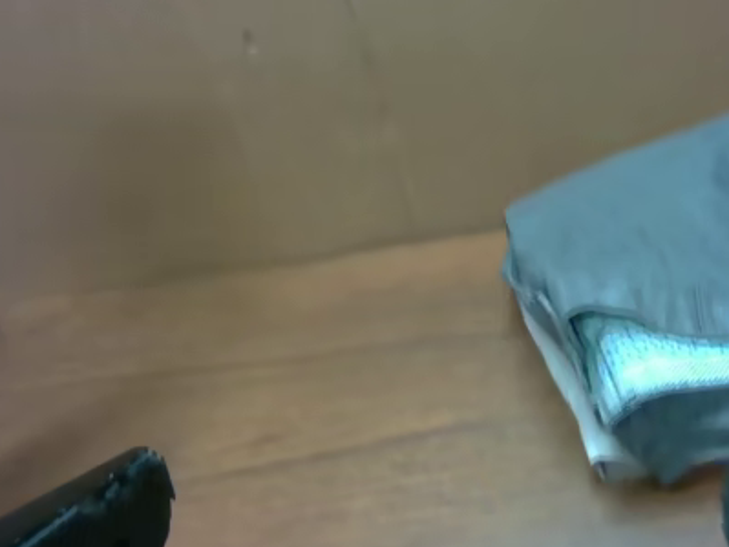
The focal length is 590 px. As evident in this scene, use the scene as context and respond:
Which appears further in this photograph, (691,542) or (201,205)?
(201,205)

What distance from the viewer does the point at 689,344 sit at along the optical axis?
321mm

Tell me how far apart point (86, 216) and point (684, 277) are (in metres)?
0.63

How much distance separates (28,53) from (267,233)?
278mm

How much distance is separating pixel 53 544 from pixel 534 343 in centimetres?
45.5

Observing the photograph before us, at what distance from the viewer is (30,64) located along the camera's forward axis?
604mm

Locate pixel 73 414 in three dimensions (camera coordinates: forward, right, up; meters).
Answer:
(0.594, -0.267, -0.131)

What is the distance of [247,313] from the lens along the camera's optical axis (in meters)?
0.65

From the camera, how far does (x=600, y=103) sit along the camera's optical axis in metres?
0.55

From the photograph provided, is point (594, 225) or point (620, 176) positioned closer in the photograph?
point (594, 225)

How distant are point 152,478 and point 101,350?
0.63 metres

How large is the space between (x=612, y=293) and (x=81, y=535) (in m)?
0.32

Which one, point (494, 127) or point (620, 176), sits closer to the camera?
point (620, 176)

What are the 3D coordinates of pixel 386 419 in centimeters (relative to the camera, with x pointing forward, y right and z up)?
(47.2, 1.9, -11.5)

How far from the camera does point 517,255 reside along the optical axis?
424 millimetres

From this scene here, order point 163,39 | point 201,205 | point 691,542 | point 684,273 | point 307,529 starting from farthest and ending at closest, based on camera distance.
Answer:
point 201,205 → point 163,39 → point 307,529 → point 684,273 → point 691,542

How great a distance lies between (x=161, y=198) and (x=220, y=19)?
218 mm

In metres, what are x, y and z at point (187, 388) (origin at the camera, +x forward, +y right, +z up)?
(0.577, -0.161, -0.107)

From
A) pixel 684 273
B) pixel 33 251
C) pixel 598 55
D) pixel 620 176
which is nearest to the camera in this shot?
pixel 684 273

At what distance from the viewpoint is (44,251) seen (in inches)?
29.85

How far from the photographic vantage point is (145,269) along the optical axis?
0.76 m

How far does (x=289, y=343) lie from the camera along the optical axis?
1.931 ft

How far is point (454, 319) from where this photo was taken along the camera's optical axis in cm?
54.6
